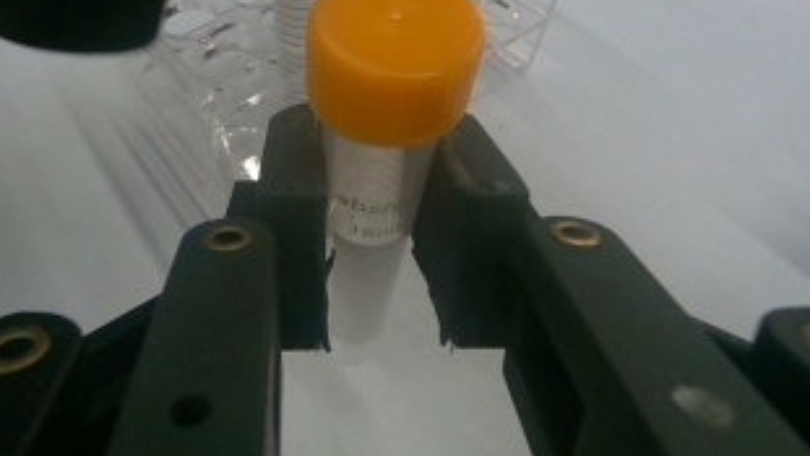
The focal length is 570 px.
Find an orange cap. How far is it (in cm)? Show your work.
Location: (394, 22)
Endpoints: (308, 58), (480, 58)
Size in pixels = 480 − 308 = 172 px
Actual size ≈ 1.7 cm
Distance = focal length × actual size / size in pixels = 570 × 1.7 / 172 = 5.6 cm
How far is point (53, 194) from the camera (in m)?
0.213
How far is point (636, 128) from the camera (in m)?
0.236
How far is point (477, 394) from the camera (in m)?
0.170
